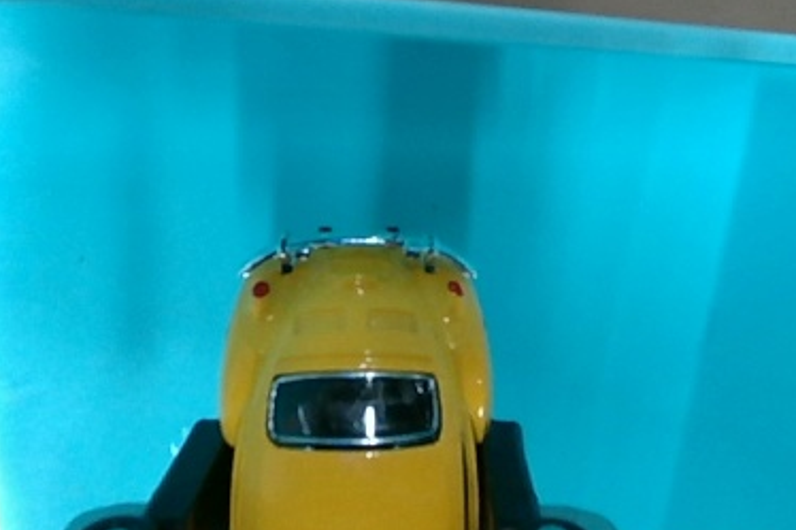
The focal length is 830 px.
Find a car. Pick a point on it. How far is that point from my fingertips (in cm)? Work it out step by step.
Where the fingertips would meet: pixel (355, 465), depth ≈ 16.4 cm
Car: pixel (356, 377), depth ≈ 12.3 cm
Forward = object depth − fingertip depth = 12.3 − 16.4 = -4.1 cm
Right of the fingertips ≈ 0.3 cm
Down from the fingertips ≈ -2.9 cm
Straight-line distance = √(forward² + right² + down²) = √((-4.1)² + 0.3² + (-2.9)²) = 5.0 cm
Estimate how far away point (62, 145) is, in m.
0.176
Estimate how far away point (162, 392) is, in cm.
19.8
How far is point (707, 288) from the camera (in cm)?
24.2
